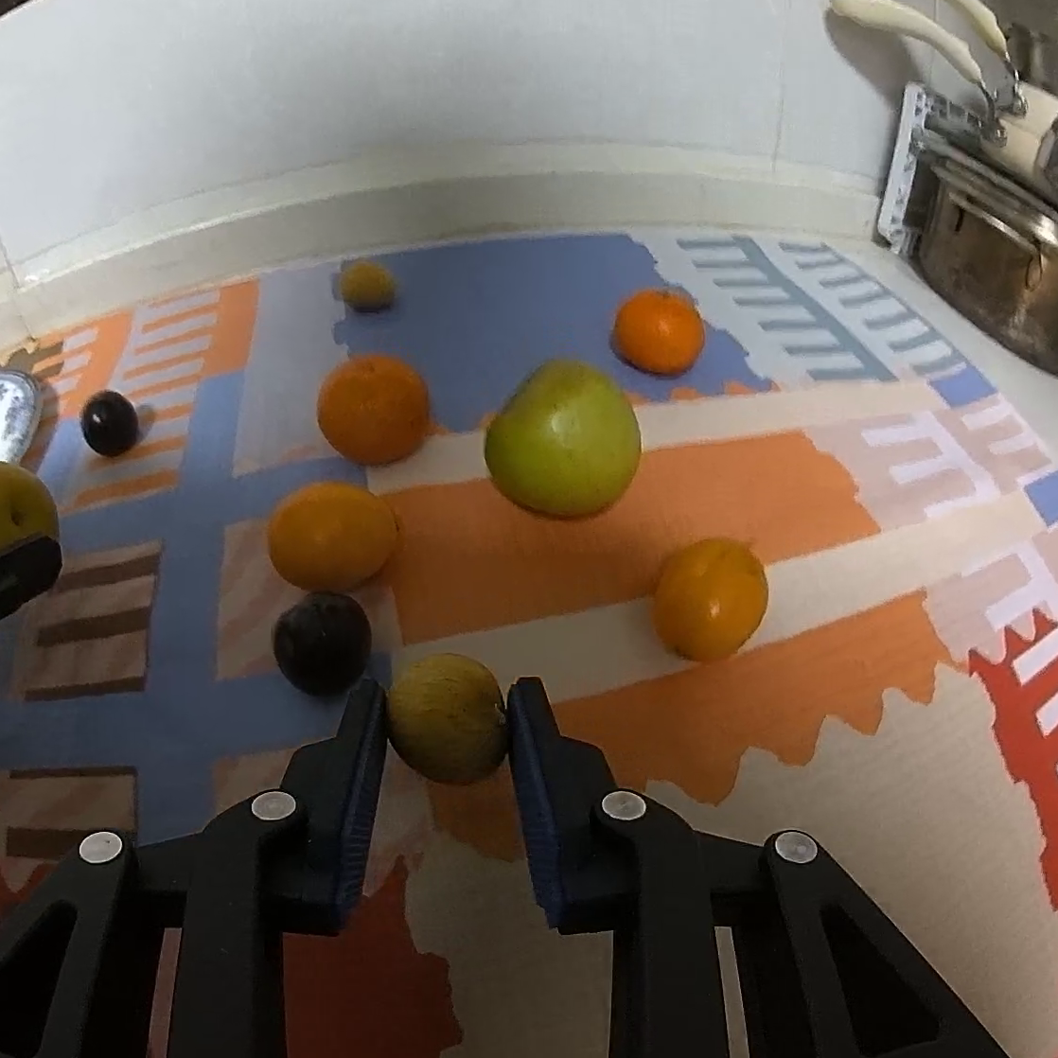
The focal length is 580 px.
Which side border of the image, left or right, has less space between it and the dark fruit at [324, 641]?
Left
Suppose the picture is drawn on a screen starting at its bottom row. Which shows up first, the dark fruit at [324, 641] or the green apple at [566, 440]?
The dark fruit
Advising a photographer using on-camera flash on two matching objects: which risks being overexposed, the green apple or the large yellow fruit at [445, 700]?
The large yellow fruit
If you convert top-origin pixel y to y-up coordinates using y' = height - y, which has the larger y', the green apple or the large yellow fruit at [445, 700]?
The green apple
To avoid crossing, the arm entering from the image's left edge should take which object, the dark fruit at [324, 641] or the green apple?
The dark fruit
